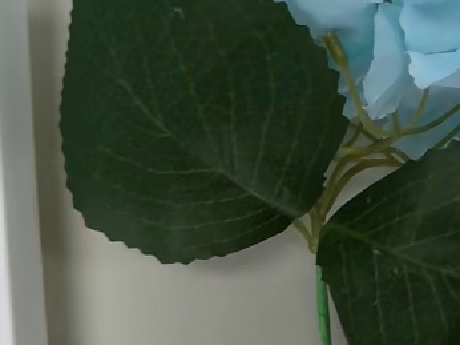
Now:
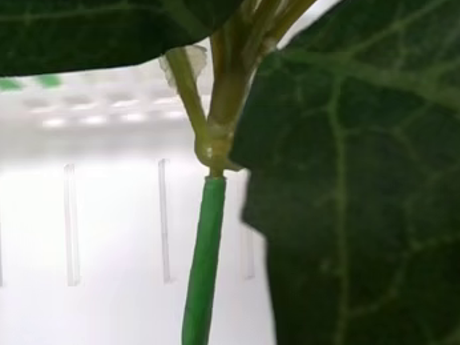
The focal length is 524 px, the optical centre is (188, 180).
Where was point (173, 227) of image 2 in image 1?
out of view
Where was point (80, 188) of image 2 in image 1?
out of view
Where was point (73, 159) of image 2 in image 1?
out of view
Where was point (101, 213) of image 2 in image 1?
out of view
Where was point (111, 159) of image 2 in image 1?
out of view
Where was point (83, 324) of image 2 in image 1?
out of view
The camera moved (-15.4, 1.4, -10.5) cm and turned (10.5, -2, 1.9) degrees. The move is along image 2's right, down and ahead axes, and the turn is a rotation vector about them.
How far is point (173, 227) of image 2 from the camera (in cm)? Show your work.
Same point in image 1: out of view, so can't triangulate
Depth ~ 31.6 cm
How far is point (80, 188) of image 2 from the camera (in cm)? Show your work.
Same point in image 1: out of view, so can't triangulate
Depth ~ 32.5 cm
